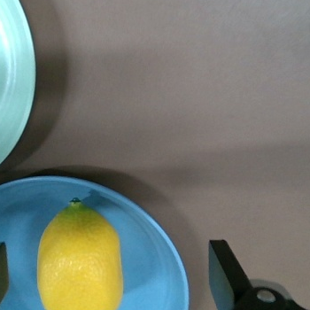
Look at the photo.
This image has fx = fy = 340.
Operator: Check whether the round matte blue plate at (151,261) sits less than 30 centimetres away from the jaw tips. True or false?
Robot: True
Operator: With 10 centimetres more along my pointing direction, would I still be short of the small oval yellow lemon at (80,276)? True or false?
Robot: False
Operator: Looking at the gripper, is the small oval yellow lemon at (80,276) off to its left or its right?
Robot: Left
